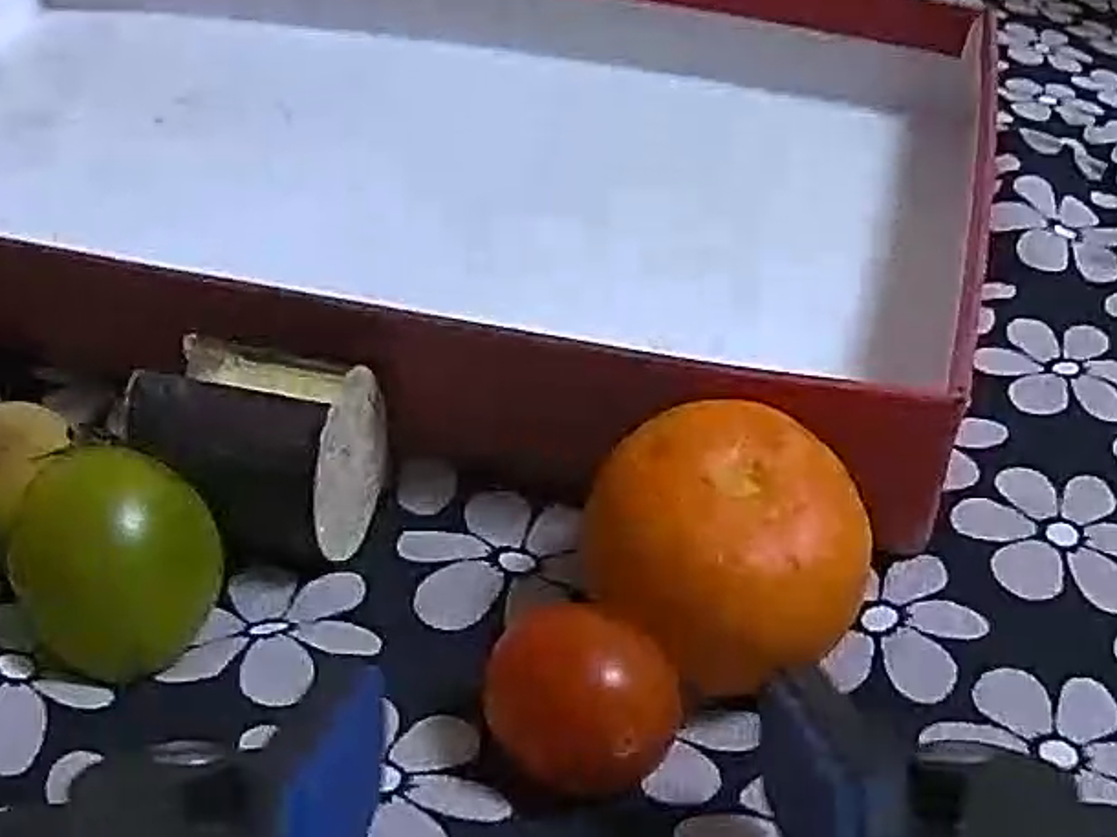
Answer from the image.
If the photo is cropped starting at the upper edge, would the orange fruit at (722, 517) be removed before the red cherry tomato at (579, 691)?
Yes
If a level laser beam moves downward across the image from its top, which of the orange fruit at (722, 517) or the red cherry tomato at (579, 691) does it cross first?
The orange fruit
